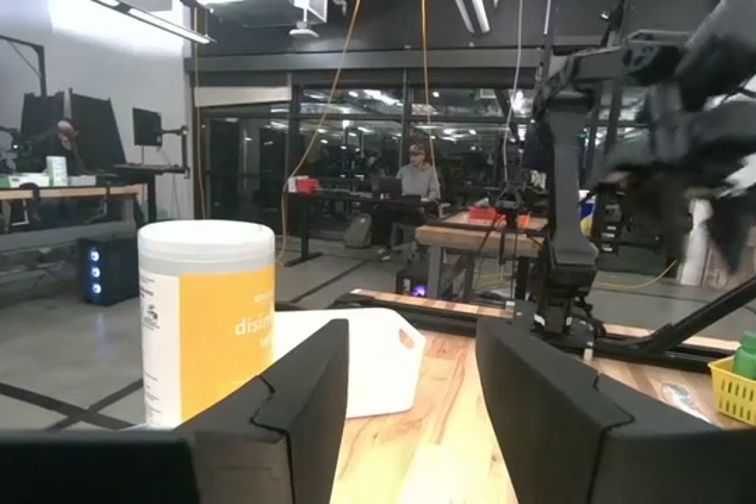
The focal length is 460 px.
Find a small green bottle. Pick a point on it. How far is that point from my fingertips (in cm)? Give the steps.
Where the fingertips would meet: at (419, 335), depth ≈ 11.0 cm
Small green bottle: at (748, 366), depth ≈ 53.4 cm
Forward = object depth - fingertip depth = 53.4 - 11.0 = 42.4 cm
Right of the fingertips ≈ 43.3 cm
Down from the fingertips ≈ 11.2 cm
Straight-line distance = √(forward² + right² + down²) = √(42.4² + 43.3² + 11.2²) = 61.6 cm
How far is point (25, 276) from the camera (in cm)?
362.6
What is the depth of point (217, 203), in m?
5.39
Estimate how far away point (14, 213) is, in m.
3.16
